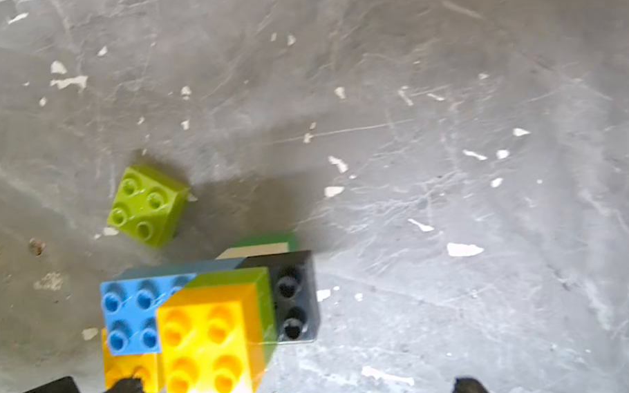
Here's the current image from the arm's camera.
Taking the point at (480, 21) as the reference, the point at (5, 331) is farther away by 6.1 centimetres.
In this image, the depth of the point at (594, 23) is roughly 22.4 centimetres.
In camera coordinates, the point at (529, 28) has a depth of 22.8 centimetres.
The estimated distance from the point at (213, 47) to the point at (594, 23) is 19.2 centimetres.
